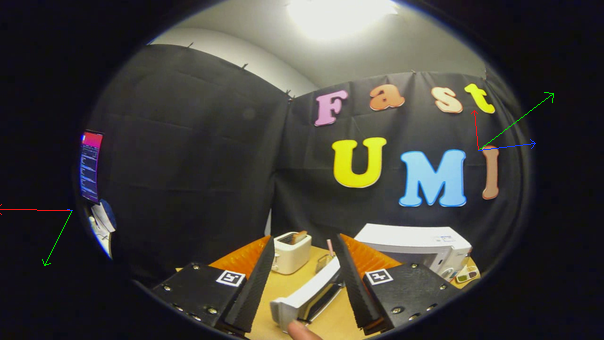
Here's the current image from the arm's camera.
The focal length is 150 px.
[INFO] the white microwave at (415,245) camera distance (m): 0.325
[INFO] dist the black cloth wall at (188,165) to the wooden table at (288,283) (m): 0.783
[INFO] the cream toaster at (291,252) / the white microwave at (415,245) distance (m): 0.422
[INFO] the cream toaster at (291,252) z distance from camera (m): 0.501
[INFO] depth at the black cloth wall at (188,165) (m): 0.639
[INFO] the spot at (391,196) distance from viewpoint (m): 0.646
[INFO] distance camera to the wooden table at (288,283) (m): 0.446
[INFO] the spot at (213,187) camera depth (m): 0.754
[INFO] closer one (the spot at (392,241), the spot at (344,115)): spot at (392,241)
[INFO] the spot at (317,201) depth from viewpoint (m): 0.892
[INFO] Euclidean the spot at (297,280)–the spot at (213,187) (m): 0.686
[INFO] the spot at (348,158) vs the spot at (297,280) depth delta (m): 0.338
